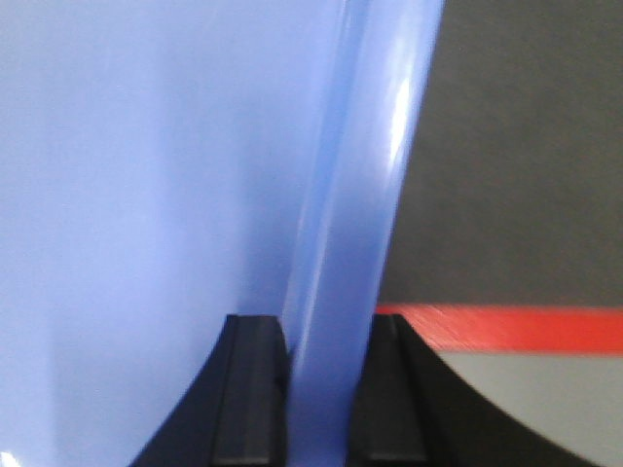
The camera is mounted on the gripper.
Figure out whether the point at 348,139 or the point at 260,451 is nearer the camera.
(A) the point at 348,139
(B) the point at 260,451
B
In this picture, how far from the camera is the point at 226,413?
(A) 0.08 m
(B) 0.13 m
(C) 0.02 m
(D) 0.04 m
A
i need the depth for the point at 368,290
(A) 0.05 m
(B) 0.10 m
B
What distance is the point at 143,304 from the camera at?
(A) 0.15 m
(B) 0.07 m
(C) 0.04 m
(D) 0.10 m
A
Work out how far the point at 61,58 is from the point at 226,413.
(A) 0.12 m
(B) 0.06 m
A
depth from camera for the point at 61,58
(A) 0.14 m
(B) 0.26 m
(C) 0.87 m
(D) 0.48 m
A
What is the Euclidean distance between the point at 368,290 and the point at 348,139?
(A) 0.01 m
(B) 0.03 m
B
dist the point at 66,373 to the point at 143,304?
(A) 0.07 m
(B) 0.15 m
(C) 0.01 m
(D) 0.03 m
D
